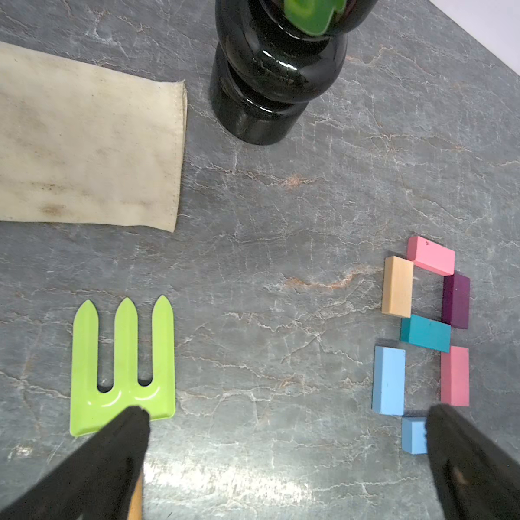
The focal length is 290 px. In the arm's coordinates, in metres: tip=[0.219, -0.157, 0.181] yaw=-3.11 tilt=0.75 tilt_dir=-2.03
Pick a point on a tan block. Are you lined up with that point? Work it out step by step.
Tan block: pixel (397, 291)
Where the gripper would land if lowered vertically: (201, 355)
Error right in the image: about 0.204 m
Error up in the image: about 0.054 m
Image right, in the arm's axes = (cos(yaw), sin(yaw)) = (cos(-3.11), sin(-3.11)) = (-1.000, -0.032)
Image up, in the arm's axes = (-sin(yaw), cos(yaw)) = (0.032, -1.000)
Move = error right * image right + error up * image up = 0.204 * (-1.000, -0.032) + 0.054 * (0.032, -1.000) = (-0.202, -0.061) m
New position = tip + move = (0.219, -0.157) + (-0.202, -0.061) = (0.017, -0.218) m
Length of the move = sqrt((-0.202)^2 + (-0.061)^2) = 0.211 m
Lined up (within 0.02 m)? 0.211 >= 0.02, so no
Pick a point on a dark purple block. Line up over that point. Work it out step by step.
Dark purple block: pixel (455, 284)
Where the gripper would land if lowered vertically: (201, 355)
Error right in the image: about 0.294 m
Error up in the image: about 0.063 m
Image right, in the arm's axes = (cos(yaw), sin(yaw)) = (cos(-3.11), sin(-3.11)) = (-1.000, -0.032)
Image up, in the arm's axes = (-sin(yaw), cos(yaw)) = (0.032, -1.000)
Move = error right * image right + error up * image up = 0.294 * (-1.000, -0.032) + 0.063 * (0.032, -1.000) = (-0.292, -0.072) m
New position = tip + move = (0.219, -0.157) + (-0.292, -0.072) = (-0.073, -0.229) m
Length of the move = sqrt((-0.292)^2 + (-0.072)^2) = 0.301 m
Lined up before moving (within 0.02 m)? 0.301 >= 0.02, so no
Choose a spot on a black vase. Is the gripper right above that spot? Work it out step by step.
Black vase: pixel (276, 66)
Where the gripper would land if lowered vertically: (201, 355)
Error right in the image: about 0.030 m
Error up in the image: about 0.194 m
Image right, in the arm's axes = (cos(yaw), sin(yaw)) = (cos(-3.11), sin(-3.11)) = (-1.000, -0.032)
Image up, in the arm's axes = (-sin(yaw), cos(yaw)) = (0.032, -1.000)
Move = error right * image right + error up * image up = 0.030 * (-1.000, -0.032) + 0.194 * (0.032, -1.000) = (-0.024, -0.195) m
New position = tip + move = (0.219, -0.157) + (-0.024, -0.195) = (0.195, -0.352) m
Length of the move = sqrt((-0.024)^2 + (-0.195)^2) = 0.196 m
Lined up (within 0.02 m)? 0.196 >= 0.02, so no
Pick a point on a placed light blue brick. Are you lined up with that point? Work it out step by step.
Placed light blue brick: pixel (388, 363)
Where the gripper would land if lowered vertically: (201, 355)
Error right in the image: about 0.186 m
Error up in the image: about -0.016 m
Image right, in the arm's axes = (cos(yaw), sin(yaw)) = (cos(-3.11), sin(-3.11)) = (-1.000, -0.032)
Image up, in the arm's axes = (-sin(yaw), cos(yaw)) = (0.032, -1.000)
Move = error right * image right + error up * image up = 0.186 * (-1.000, -0.032) + (-0.016) * (0.032, -1.000) = (-0.187, 0.010) m
New position = tip + move = (0.219, -0.157) + (-0.187, 0.010) = (0.032, -0.147) m
Length of the move = sqrt((-0.187)^2 + 0.010^2) = 0.187 m
Lined up (within 0.02 m)? 0.187 >= 0.02, so no
